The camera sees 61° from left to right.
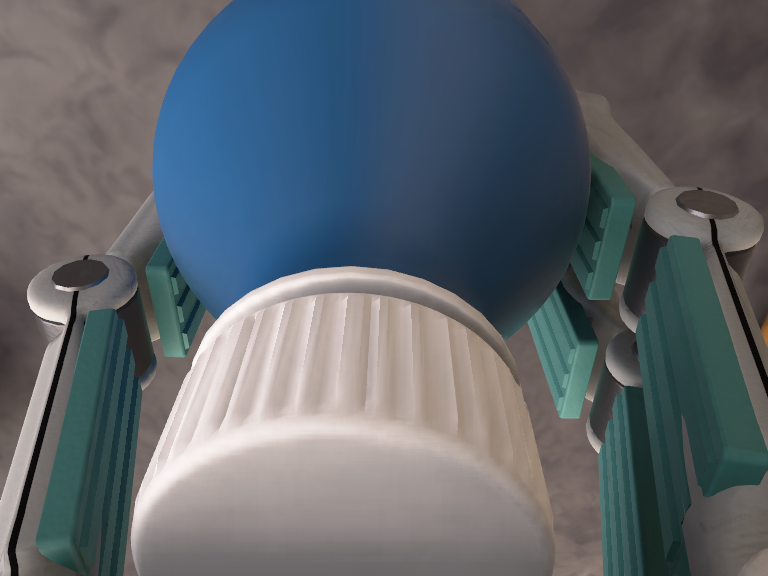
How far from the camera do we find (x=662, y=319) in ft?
0.27

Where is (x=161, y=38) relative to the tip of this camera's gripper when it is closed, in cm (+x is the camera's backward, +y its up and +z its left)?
(-25.2, 13.3, 12.9)

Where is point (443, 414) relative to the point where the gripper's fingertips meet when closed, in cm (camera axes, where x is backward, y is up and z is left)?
(8.9, -2.1, -0.4)

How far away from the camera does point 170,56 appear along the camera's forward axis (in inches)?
15.27

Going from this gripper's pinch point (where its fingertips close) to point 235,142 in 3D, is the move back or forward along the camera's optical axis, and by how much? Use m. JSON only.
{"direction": "back", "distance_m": 0.058}

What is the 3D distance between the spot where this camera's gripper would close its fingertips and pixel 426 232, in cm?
6.6

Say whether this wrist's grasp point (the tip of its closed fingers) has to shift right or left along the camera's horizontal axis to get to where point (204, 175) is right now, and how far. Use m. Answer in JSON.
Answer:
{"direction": "left", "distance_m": 0.020}

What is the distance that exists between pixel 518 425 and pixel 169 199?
57 millimetres

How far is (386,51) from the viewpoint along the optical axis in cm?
7.1

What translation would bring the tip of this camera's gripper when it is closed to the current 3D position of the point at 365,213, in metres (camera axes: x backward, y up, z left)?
(0.067, -0.005, 0.001)

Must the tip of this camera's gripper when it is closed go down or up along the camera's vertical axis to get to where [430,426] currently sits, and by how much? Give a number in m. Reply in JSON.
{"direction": "down", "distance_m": 0.021}

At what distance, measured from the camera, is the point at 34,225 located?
453mm

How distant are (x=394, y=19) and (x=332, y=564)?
57 millimetres

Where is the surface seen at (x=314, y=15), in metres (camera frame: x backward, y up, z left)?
(-0.074, 0.031, 0.008)

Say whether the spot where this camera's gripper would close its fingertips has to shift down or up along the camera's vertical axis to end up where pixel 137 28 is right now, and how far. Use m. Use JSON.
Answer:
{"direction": "up", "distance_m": 0.137}

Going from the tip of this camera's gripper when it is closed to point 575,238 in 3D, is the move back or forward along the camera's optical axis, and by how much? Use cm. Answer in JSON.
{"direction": "back", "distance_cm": 4.0}

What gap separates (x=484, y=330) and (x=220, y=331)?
0.85 inches

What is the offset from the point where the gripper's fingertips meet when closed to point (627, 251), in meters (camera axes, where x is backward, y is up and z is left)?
(0.027, -0.007, -0.039)

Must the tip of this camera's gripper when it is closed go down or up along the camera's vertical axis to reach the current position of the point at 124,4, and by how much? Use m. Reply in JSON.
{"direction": "up", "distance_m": 0.148}

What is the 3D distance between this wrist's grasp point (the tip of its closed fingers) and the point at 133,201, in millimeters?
358
